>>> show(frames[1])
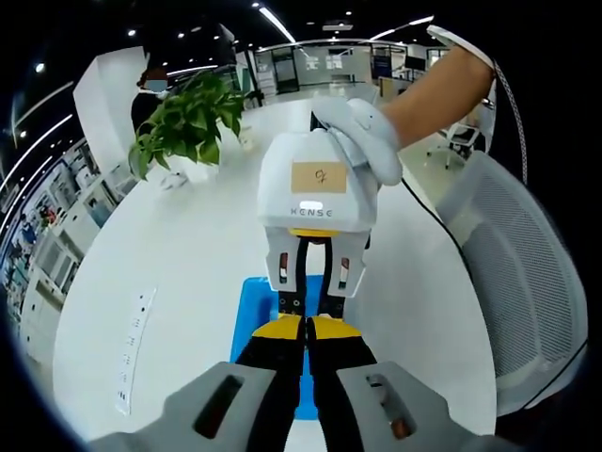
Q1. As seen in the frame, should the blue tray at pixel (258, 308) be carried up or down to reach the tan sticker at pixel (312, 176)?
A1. up

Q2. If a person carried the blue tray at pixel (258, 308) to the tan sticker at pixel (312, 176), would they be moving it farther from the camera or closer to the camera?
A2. closer

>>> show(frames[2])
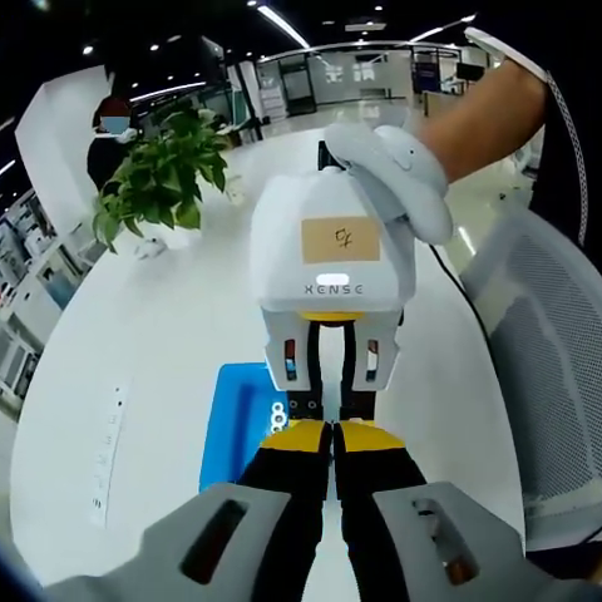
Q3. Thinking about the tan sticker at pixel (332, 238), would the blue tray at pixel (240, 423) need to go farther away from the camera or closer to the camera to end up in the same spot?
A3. closer

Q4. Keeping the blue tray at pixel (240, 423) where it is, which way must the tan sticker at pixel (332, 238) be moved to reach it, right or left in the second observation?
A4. left

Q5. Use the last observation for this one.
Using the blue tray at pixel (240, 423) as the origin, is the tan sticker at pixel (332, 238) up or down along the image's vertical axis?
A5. up

